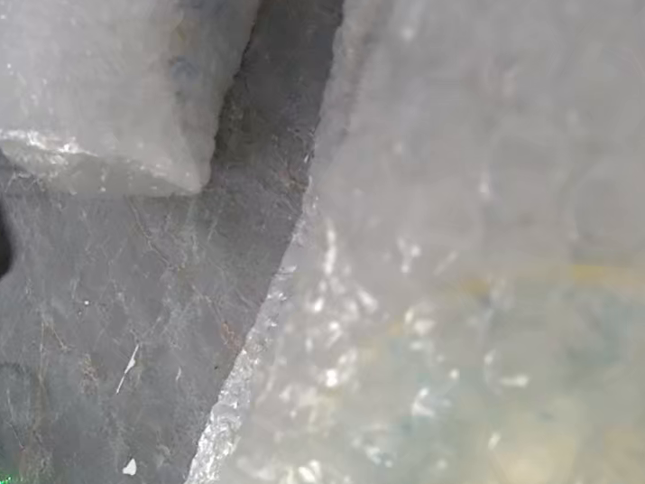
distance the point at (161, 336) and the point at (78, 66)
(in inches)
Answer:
4.4in
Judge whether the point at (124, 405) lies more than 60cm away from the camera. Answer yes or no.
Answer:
No
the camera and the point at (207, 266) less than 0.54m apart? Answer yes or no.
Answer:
Yes
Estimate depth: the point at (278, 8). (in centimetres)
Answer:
27.6cm
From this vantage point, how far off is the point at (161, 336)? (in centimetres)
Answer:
27.6cm
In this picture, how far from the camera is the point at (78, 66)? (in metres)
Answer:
0.210m
